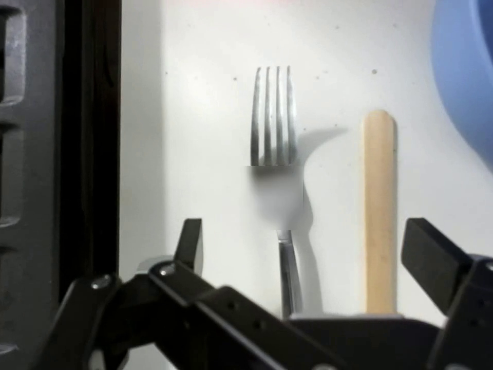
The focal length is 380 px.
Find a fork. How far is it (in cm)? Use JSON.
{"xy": [277, 178], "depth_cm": 19.6}
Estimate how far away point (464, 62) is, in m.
0.15
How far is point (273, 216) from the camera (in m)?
0.20
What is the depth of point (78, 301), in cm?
9.9
